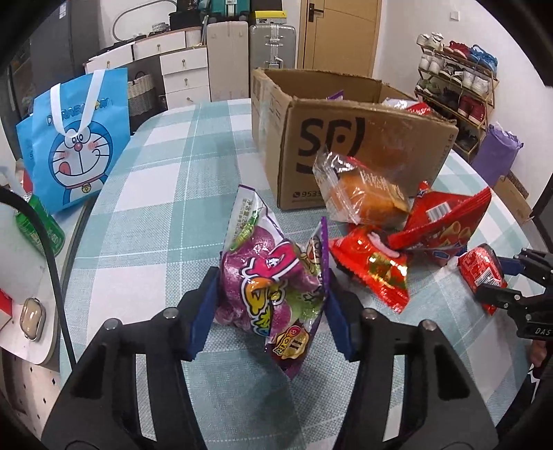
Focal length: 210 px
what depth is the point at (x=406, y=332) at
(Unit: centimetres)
6.1

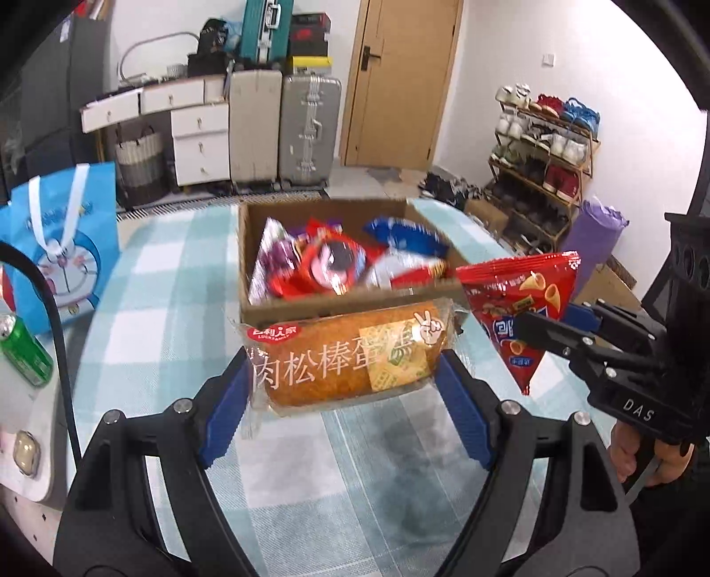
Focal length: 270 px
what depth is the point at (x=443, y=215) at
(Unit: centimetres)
60.3

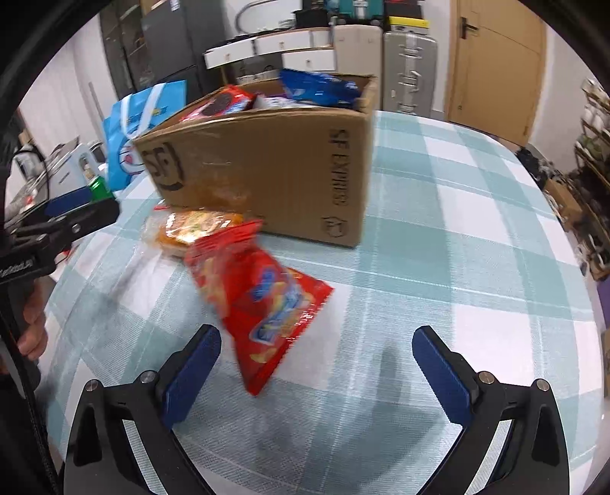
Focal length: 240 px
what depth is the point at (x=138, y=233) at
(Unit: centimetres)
24.3

